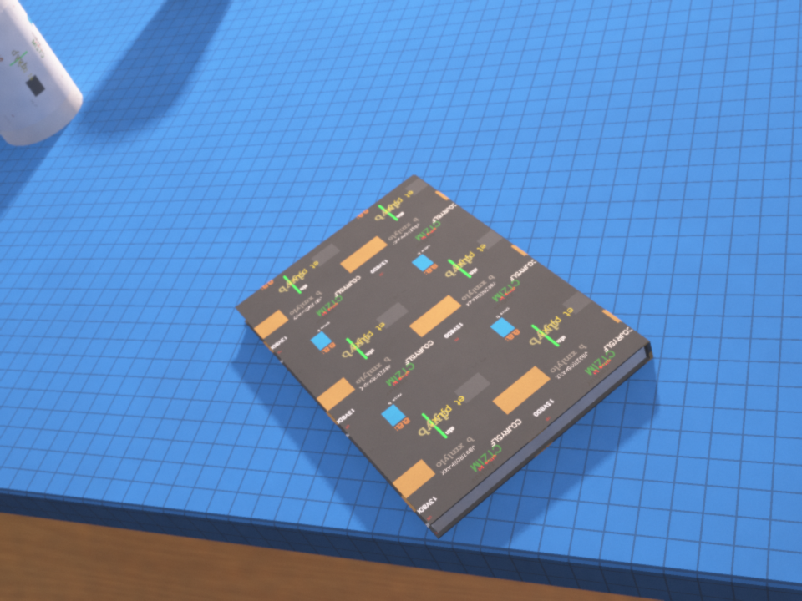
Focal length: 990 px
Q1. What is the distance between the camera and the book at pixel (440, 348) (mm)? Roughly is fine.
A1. 473 mm

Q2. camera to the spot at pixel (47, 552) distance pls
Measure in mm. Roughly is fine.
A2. 1396 mm

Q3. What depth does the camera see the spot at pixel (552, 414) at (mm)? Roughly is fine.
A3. 428 mm

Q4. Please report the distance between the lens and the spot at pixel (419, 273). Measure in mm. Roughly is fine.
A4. 510 mm

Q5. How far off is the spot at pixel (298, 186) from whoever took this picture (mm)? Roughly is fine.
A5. 611 mm

